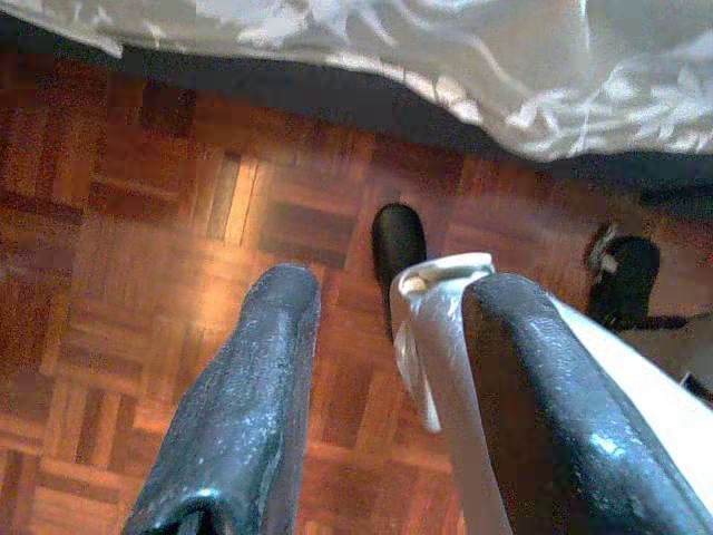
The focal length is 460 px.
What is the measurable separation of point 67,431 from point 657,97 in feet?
2.86

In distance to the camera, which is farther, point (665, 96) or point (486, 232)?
point (486, 232)

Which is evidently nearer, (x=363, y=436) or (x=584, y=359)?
(x=584, y=359)

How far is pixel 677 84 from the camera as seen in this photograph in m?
0.26

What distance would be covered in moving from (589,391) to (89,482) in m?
0.88

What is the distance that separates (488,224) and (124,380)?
61.4 cm

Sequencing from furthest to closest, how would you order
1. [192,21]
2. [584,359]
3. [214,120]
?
[214,120] > [192,21] > [584,359]

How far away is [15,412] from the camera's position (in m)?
0.71

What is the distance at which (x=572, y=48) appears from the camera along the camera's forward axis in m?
0.24

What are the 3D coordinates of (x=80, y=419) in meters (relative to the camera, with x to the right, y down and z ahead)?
(-0.447, 0.241, 0.713)

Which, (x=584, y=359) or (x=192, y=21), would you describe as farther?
(x=192, y=21)

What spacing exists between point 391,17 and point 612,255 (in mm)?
537

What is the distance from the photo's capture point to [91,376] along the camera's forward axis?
0.70 m

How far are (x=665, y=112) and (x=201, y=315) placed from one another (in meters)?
0.62

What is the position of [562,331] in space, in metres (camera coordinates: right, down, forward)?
(0.033, 0.010, 0.073)

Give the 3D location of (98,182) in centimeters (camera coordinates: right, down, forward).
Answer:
(-39.0, -13.1, 66.4)

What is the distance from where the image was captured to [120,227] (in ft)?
2.20

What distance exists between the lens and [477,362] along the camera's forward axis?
3.81 inches

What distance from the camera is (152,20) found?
1.054 feet

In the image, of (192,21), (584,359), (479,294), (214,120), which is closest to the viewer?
(584,359)

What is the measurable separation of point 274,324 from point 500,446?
47 mm

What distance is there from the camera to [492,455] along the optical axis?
0.09 metres

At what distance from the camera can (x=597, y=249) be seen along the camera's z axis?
2.163 ft
